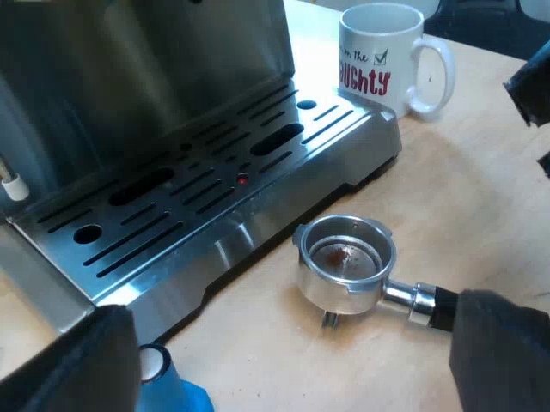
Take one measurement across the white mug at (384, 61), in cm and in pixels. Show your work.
Real size: about 10.9 cm
Opposite edges: (339, 61), (454, 61)
Size in pixels = 454 - 339 = 115 px
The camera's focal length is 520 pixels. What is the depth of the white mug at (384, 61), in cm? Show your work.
Depth = focal length * real size / size in pixels = 520 * 10.9 / 115 = 49.3 cm
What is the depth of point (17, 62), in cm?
33.4
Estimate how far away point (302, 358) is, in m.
0.338
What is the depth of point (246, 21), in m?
0.455
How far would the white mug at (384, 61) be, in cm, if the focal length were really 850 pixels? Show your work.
Depth = focal length * real size / size in pixels = 850 * 10.9 / 115 = 80.6 cm
